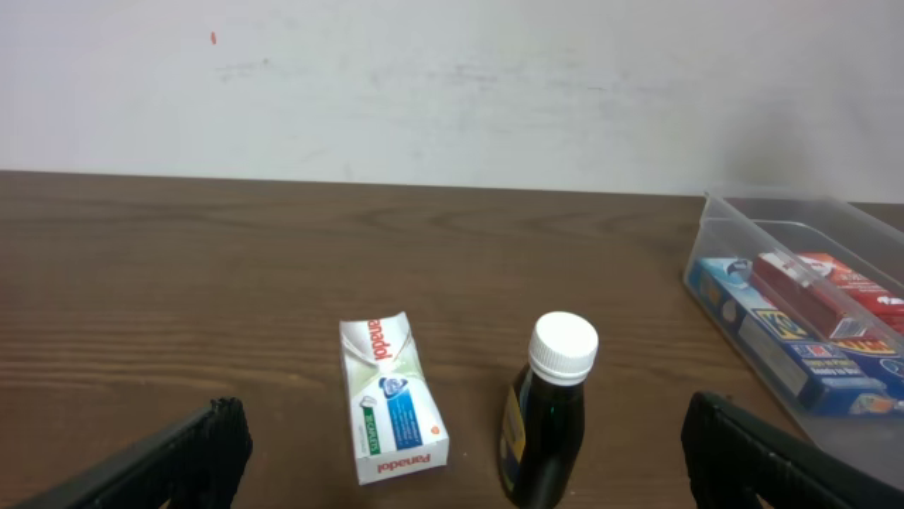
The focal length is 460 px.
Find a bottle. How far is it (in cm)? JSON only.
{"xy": [541, 436], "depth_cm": 22.0}
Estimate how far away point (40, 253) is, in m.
0.425
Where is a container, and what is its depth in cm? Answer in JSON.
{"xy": [745, 232], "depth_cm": 36.1}
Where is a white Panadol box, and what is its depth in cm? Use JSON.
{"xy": [400, 437], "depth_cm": 24.8}
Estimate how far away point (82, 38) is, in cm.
49.6
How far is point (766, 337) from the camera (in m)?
0.343
